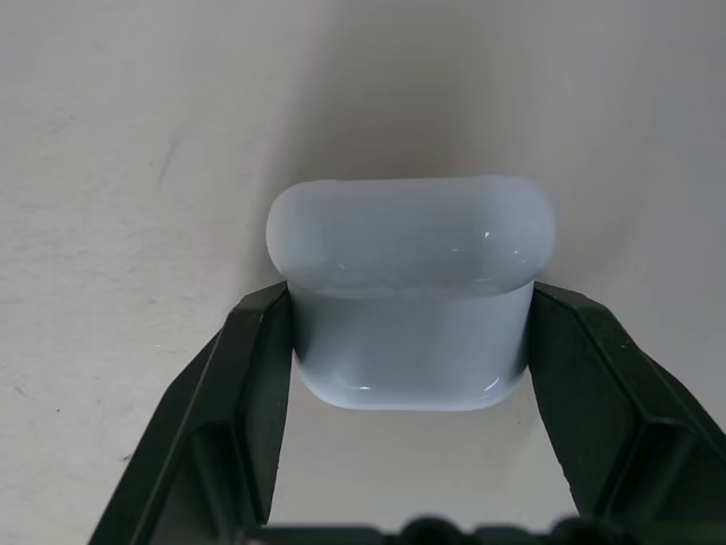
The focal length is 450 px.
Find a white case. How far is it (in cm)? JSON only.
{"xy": [411, 296], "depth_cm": 8.1}
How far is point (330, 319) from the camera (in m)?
0.086
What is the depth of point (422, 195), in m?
0.078
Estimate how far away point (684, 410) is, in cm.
6.1
